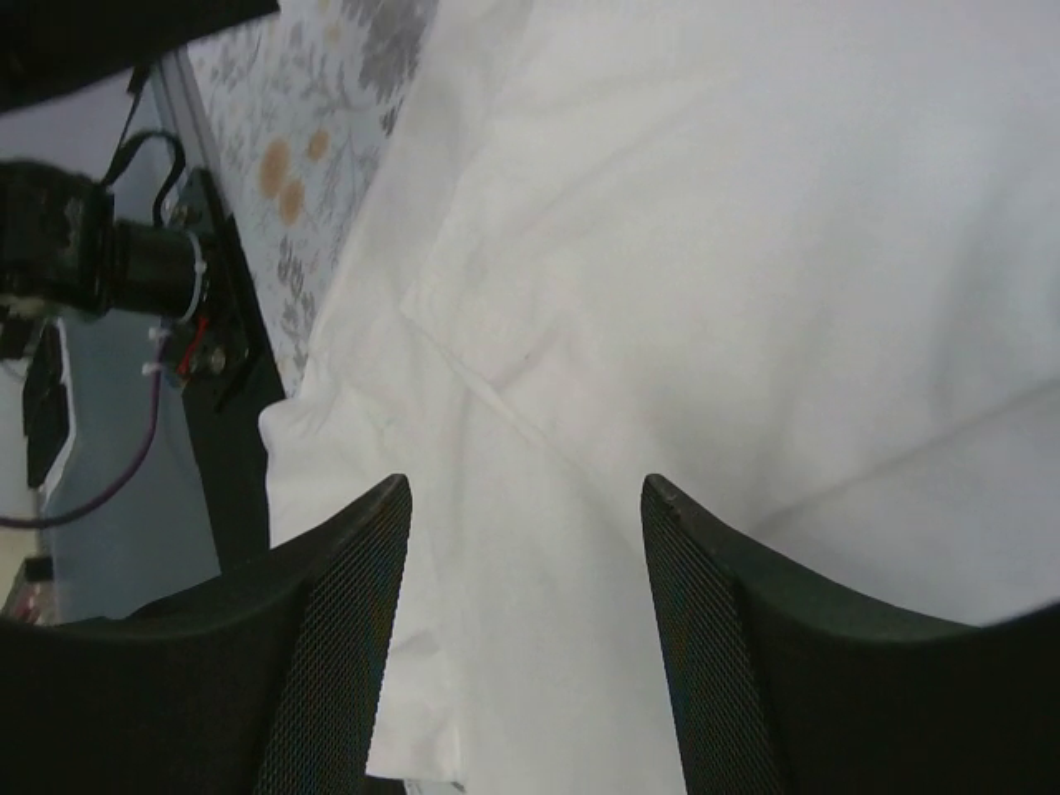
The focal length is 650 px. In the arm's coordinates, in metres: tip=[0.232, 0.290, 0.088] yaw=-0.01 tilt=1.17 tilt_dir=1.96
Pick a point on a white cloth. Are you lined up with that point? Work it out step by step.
White cloth: pixel (731, 247)
Spot straight below the gripper: (688, 491)
Offset right in the picture: about 0.018 m
Offset up in the picture: about 0.075 m
Picture right, in the arm's axes = (cos(yaw), sin(yaw)) = (cos(-0.01), sin(-0.01)) = (1.000, -0.010)
Picture up, in the arm's axes = (-sin(yaw), cos(yaw)) = (0.010, 1.000)
Move = offset right * picture right + offset up * picture up = 0.018 * (1.000, -0.010) + 0.075 * (0.010, 1.000) = (0.019, 0.075) m
New position = tip + move = (0.232, 0.290) + (0.019, 0.075) = (0.251, 0.365) m
Length of the move = sqrt(0.019^2 + 0.075^2) = 0.077 m
Lined up (within 0.02 m)? 0.077 >= 0.02, so no
